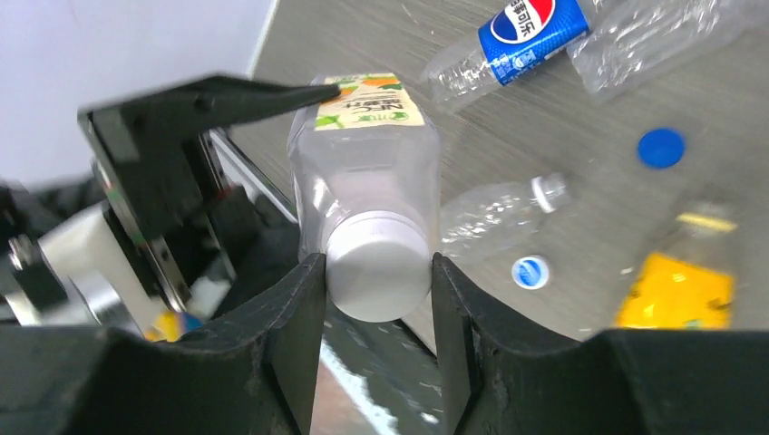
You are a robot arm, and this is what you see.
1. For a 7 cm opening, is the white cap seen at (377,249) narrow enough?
yes
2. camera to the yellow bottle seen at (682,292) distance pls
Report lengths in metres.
0.255 m
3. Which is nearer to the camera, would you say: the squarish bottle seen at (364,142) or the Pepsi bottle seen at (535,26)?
the squarish bottle
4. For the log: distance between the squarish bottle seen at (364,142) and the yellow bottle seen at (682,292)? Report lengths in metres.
0.238 m
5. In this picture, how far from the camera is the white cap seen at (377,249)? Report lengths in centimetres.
13.0 cm
